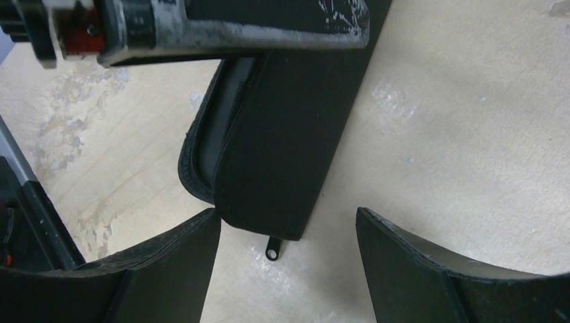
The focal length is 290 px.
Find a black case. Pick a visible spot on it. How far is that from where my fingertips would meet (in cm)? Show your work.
Where the fingertips would meet: pixel (286, 217), depth ≈ 14.8 cm
Black case: pixel (267, 127), depth ≈ 14.6 cm
Forward = object depth − fingertip depth = 14.6 − 14.8 = -0.2 cm
Right of the fingertips ≈ -0.9 cm
Down from the fingertips ≈ -4.5 cm
Straight-line distance = √(forward² + right² + down²) = √((-0.2)² + (-0.9)² + (-4.5)²) = 4.6 cm
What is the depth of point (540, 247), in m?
0.154
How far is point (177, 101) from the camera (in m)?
0.272
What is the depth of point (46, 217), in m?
0.294
